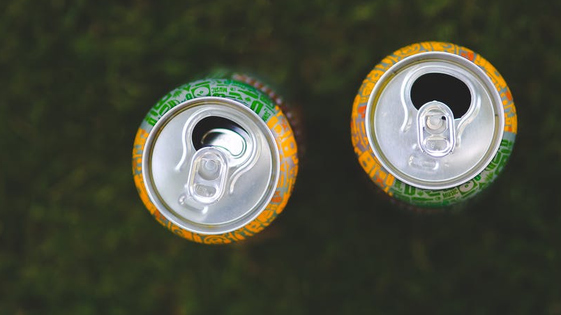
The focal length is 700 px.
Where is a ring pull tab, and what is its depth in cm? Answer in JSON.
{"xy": [206, 178], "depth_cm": 27.5}
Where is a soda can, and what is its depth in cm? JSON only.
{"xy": [433, 125], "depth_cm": 26.8}
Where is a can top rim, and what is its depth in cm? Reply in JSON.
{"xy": [469, 75], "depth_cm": 27.7}
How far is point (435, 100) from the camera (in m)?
0.280
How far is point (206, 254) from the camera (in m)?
0.385
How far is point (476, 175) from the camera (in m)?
0.276
